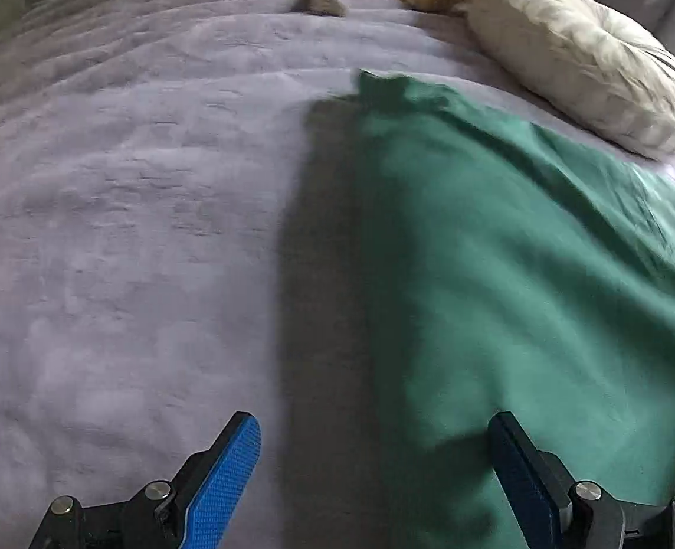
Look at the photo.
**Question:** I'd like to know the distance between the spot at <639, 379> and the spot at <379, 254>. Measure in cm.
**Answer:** Best guess: 15.3 centimetres.

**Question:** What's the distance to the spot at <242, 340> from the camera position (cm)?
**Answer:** The depth is 18.1 centimetres.

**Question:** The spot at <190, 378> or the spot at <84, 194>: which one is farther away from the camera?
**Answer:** The farther one is the spot at <84, 194>.

